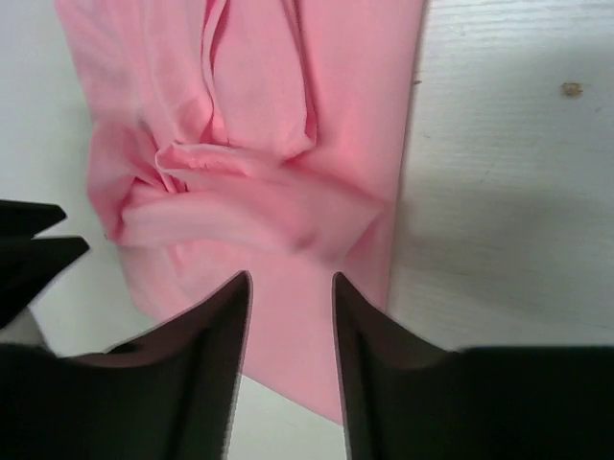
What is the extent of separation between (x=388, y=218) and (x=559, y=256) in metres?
0.075

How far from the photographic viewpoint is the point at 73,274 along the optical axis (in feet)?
1.521

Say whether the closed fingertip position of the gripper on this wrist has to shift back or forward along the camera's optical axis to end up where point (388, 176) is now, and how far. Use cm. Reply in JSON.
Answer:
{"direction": "forward", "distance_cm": 3.1}

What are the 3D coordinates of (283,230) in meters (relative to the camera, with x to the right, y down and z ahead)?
(-0.014, -0.003, 0.217)

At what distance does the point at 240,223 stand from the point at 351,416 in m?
0.158

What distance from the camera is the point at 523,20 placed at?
0.129 metres

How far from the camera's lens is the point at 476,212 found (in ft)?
0.543

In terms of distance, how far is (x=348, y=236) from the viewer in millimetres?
206

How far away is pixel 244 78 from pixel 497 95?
0.125 m

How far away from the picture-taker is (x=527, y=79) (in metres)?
0.135

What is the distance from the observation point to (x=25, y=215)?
0.890 feet

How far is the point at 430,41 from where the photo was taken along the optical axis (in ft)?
0.483

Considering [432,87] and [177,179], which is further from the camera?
[177,179]

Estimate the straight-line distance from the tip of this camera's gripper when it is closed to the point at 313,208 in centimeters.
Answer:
6.9

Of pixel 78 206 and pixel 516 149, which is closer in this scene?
pixel 516 149

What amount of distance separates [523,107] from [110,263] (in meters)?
0.387

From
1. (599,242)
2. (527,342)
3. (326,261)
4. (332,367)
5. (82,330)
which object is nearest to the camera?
(599,242)

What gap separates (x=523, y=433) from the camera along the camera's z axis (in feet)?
0.095

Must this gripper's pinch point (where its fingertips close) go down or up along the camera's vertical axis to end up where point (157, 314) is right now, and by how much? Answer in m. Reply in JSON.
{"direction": "down", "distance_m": 0.056}

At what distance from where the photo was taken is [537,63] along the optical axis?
0.432 feet

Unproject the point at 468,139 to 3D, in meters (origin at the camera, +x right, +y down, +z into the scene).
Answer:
(0.067, -0.040, 0.155)

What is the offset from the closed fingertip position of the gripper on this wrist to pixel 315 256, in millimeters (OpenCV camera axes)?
(11, -4, 76)

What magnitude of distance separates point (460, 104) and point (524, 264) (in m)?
0.074

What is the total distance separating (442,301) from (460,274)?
20 millimetres

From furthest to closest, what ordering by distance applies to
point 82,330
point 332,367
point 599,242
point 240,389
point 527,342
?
point 82,330 → point 240,389 → point 332,367 → point 527,342 → point 599,242

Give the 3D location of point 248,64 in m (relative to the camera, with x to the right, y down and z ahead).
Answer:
(-0.030, -0.089, 0.194)

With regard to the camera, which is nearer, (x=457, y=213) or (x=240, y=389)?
(x=457, y=213)
